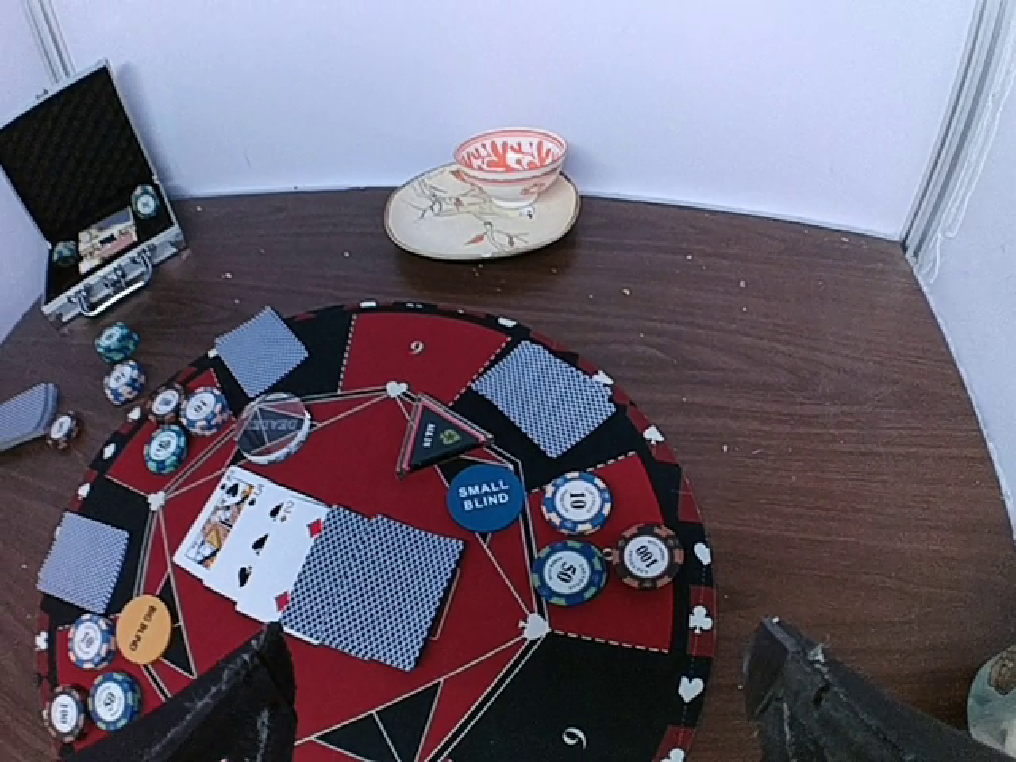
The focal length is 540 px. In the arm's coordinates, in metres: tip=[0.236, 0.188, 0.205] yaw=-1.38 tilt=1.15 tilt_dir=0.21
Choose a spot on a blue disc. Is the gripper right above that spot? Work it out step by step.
Blue disc: pixel (484, 492)
Going straight down, the gripper lands at: (547, 735)
Error right in the image ≈ -0.035 m
Error up in the image ≈ 0.148 m
Image right, in the arm's axes = (cos(yaw), sin(yaw)) = (cos(-1.38), sin(-1.38)) = (0.190, -0.982)
Image up, in the arm's axes = (-sin(yaw), cos(yaw)) = (0.982, 0.190)
Move = error right · image right + error up · image up = -0.035 · (0.190, -0.982) + 0.148 · (0.982, 0.190) = (0.139, 0.062) m
Target = tip + move = (0.236, 0.188) + (0.139, 0.062) = (0.375, 0.250) m
Length of the move = √(0.139² + 0.062²) = 0.152 m
Lined up (within 0.02 m)? 0.152 ≥ 0.02, so no
